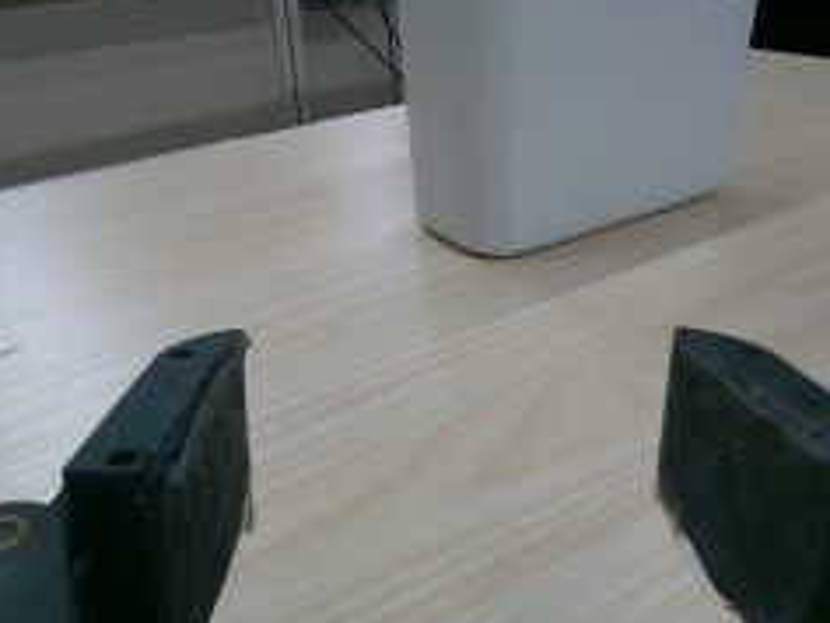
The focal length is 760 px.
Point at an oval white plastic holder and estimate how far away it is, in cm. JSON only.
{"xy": [579, 29], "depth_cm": 26.7}
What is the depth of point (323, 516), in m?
0.19
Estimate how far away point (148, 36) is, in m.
1.41
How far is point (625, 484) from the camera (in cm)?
19.0
